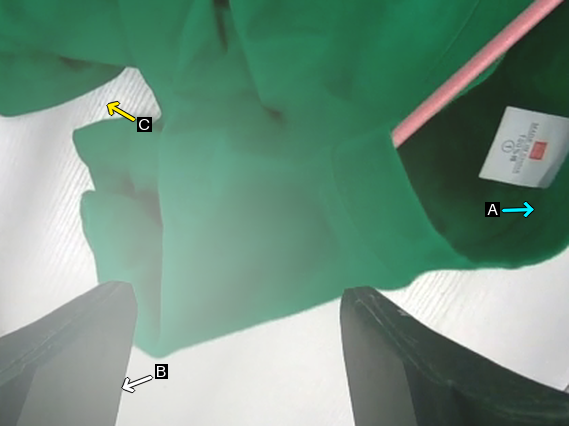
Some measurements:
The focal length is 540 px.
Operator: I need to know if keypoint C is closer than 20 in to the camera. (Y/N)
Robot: Y
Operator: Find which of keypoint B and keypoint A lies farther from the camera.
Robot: keypoint B
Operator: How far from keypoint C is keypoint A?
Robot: about 10.2 in
